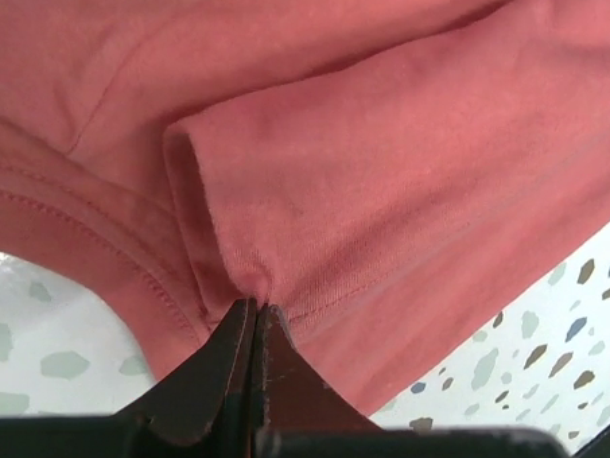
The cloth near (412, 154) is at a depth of 17.1 cm.
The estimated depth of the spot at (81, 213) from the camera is 15.6 cm.
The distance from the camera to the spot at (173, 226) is 17.0 cm.
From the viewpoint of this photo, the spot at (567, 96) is 18.7 cm away.
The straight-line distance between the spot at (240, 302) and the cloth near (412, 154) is 7.6 cm.
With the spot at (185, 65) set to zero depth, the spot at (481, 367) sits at 14.6 cm.
